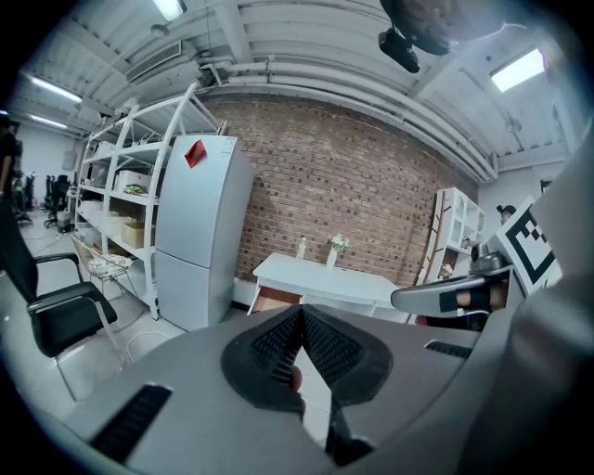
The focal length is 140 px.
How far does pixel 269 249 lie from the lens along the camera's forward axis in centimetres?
136.9

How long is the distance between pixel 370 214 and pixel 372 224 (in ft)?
0.320

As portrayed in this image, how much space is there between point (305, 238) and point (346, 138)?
44.63 inches

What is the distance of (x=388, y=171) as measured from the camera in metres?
1.283

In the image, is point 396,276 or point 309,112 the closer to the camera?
point 309,112

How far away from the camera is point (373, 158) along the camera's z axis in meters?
1.270

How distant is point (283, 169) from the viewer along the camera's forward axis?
1288mm

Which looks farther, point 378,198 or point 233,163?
point 378,198

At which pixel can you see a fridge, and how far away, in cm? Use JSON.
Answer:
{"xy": [194, 241], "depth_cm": 76.2}

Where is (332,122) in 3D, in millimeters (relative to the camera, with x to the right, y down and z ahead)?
(371, -1212, 1231)

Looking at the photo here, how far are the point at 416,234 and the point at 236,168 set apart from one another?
1905 mm

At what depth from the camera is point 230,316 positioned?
1229mm

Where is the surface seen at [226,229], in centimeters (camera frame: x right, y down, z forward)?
(-51.1, -5.1, 94.9)

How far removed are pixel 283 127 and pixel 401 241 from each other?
176.7cm

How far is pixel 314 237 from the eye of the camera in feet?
4.453

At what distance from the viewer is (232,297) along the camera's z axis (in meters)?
1.379

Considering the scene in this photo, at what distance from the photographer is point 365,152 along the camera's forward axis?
49.78 inches

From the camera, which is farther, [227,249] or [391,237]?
[391,237]
